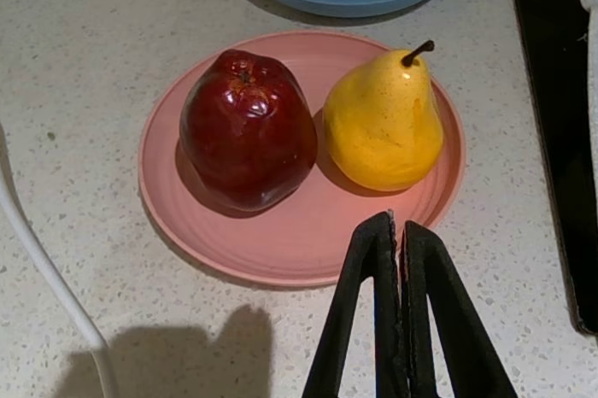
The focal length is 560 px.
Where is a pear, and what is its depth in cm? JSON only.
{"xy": [383, 125], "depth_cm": 28.6}
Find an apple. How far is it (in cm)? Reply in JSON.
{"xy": [246, 120], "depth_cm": 26.6}
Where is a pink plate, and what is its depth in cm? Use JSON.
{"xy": [280, 246], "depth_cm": 31.5}
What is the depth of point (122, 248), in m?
0.32
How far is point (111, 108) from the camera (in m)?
0.37
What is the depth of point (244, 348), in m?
0.29
